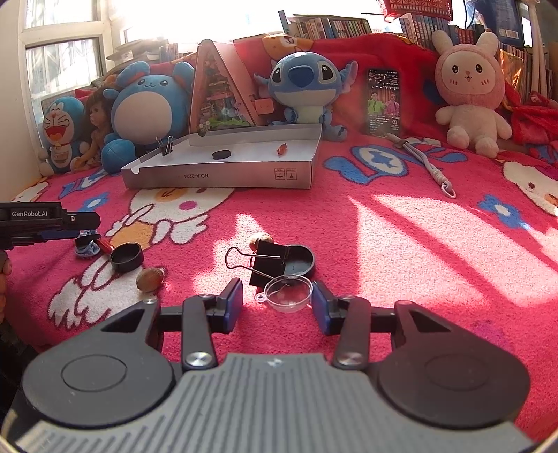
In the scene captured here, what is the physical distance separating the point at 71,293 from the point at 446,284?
0.307 m

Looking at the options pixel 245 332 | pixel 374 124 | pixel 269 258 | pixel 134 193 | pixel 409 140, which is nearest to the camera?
pixel 245 332

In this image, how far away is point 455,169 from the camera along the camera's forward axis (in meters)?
0.316

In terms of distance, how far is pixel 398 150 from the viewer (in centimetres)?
40.8

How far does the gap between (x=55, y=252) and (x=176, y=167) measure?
199 mm

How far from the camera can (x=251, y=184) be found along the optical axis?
0.314 m

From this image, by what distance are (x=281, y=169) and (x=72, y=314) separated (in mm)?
262

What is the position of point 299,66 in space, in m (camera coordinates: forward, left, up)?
(0.413, -0.042, 0.285)

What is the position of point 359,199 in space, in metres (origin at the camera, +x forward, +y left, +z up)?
(0.271, -0.090, 0.025)

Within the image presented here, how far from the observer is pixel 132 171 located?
346mm

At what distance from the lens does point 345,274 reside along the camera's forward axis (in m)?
0.180

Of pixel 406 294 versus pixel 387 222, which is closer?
pixel 406 294

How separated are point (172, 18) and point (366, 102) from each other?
0.763 metres

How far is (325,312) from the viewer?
0.093 m

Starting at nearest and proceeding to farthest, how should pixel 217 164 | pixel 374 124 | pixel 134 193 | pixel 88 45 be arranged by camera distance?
pixel 217 164 → pixel 134 193 → pixel 374 124 → pixel 88 45

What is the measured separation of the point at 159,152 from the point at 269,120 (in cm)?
23.3

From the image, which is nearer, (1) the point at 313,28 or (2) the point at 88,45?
(1) the point at 313,28

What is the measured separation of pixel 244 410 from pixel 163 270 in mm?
184

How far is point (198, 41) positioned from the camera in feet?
2.306

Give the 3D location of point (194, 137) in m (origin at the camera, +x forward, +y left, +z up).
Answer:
(0.534, 0.180, 0.187)

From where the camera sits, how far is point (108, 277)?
0.192 metres

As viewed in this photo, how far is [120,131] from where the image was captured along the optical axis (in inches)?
19.49

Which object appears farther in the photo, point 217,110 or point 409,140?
point 217,110
